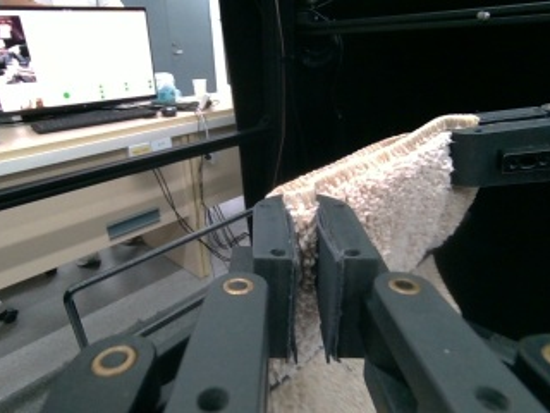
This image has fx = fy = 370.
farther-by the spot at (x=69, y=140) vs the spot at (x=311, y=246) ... 104.1 cm
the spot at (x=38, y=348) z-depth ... 129.2 cm
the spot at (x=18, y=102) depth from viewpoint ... 128.9 cm
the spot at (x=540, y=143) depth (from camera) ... 14.1 cm
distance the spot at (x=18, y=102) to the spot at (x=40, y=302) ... 82.4 cm
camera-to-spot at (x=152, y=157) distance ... 101.0 cm
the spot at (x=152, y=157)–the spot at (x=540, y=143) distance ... 97.9 cm
